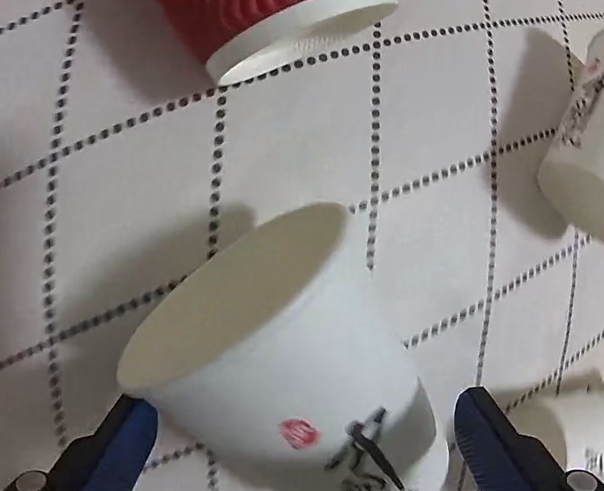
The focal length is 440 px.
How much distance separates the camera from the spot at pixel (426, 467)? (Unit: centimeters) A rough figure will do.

~11 cm.

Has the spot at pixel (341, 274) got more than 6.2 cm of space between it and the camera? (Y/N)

Y.

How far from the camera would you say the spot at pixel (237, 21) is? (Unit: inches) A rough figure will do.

~4 in.

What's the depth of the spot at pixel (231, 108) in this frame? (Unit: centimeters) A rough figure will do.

~14 cm.

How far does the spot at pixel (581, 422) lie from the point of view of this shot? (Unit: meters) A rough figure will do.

~0.14 m.

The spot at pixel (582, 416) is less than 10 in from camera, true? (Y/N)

Y.

